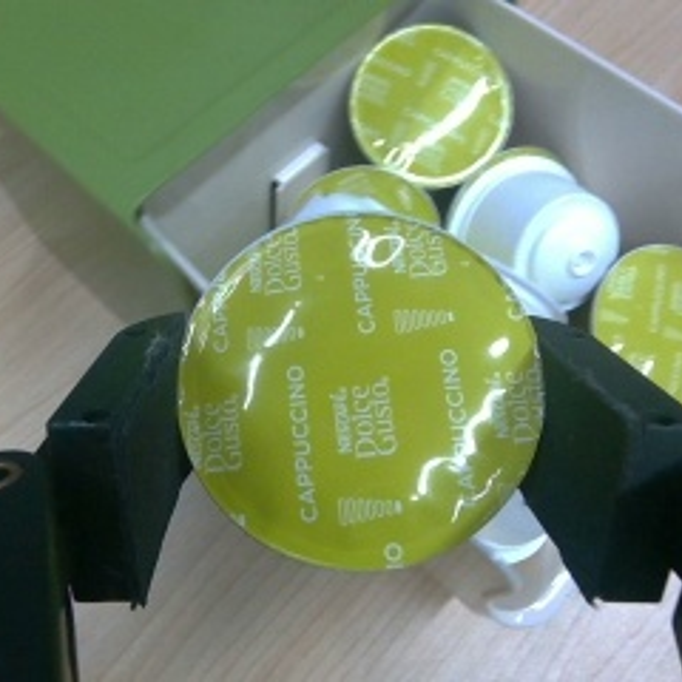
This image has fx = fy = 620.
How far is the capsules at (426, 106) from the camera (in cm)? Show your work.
Real size ≈ 5.2 cm
Edges: (350, 106), (510, 106)
Apparent size = 510 - 350 = 160 px
Distance from the camera = focal length * real size / apparent size = 620 * 5.2 / 160 = 20.1 cm
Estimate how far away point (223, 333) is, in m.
0.08
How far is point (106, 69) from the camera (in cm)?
16.6
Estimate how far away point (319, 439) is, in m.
0.08
